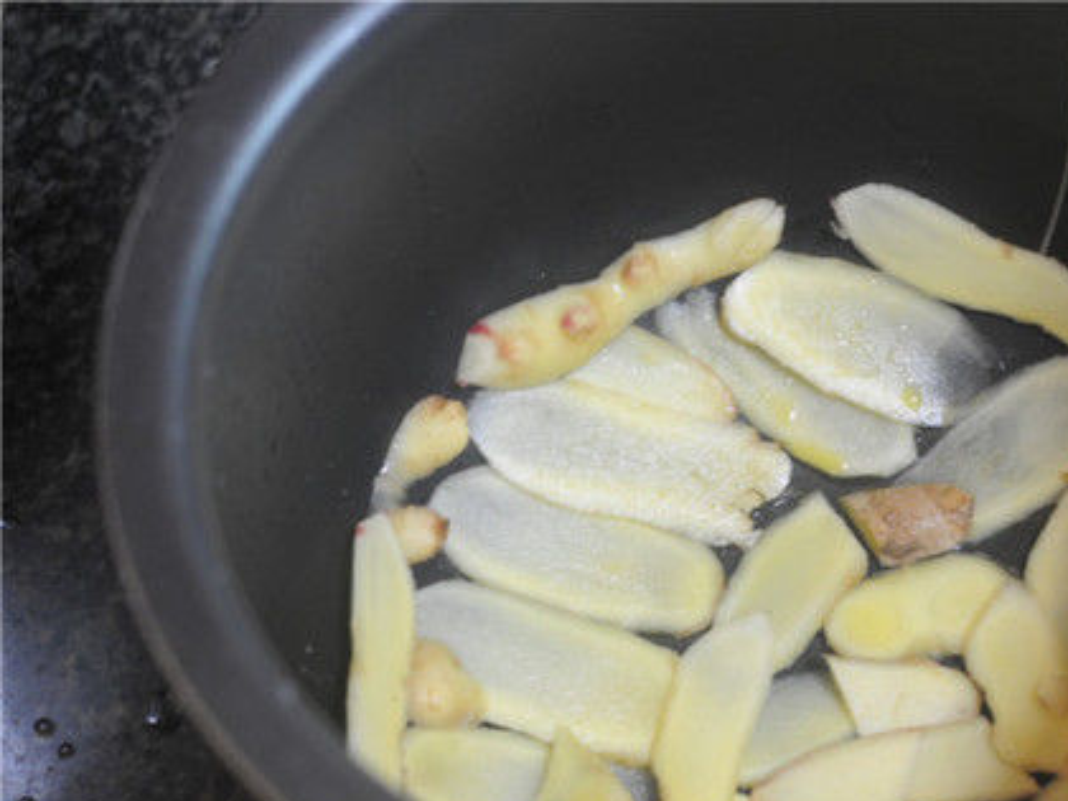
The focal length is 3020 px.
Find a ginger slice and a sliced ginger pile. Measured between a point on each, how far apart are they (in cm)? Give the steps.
Ginger slice: pixel (611, 298), depth ≈ 67.5 cm
Sliced ginger pile: pixel (898, 634), depth ≈ 63.8 cm
Difference across the image ≈ 9.7 cm
Depth difference = 67.5 − 63.8 = 3.7 cm
Total distance = √(difference across the image² + depth difference²) = √(9.7² + 3.7²) = 10.4 cm
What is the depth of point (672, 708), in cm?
62.3
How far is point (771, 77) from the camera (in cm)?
66.1
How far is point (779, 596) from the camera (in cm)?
64.6
